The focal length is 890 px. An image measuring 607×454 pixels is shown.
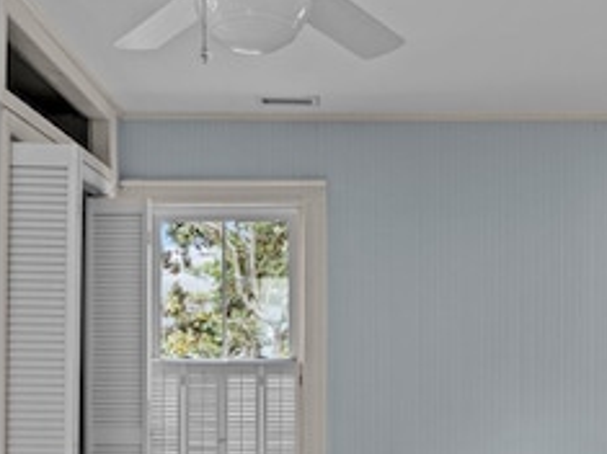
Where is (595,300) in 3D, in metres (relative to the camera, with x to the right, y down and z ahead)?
(1.38, 0.36, 4.24)

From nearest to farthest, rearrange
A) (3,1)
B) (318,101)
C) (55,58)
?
(3,1) < (55,58) < (318,101)

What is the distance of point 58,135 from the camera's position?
127 inches

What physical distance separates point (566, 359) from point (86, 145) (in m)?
2.47

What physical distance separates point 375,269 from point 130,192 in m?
1.23

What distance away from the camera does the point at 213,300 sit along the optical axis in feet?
14.2

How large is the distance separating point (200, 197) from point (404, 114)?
104 cm

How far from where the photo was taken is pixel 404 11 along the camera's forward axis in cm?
299

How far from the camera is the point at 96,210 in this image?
152 inches

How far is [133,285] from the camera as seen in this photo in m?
3.85

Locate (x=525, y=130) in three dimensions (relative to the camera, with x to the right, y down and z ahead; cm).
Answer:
(106, -45, 435)

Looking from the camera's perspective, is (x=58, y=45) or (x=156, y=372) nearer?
(x=58, y=45)

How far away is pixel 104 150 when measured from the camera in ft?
13.6

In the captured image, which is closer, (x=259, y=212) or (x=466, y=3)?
(x=466, y=3)

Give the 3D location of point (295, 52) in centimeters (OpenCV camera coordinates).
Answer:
(-3, -63, 341)

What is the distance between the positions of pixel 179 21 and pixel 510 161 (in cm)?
254

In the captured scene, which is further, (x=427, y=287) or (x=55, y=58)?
(x=427, y=287)

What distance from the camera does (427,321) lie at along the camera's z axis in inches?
167

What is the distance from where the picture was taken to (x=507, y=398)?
13.8ft

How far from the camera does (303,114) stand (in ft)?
14.2

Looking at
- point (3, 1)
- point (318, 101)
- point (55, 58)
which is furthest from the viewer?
point (318, 101)

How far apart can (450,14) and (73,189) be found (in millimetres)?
1339

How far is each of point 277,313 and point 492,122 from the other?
1371 mm
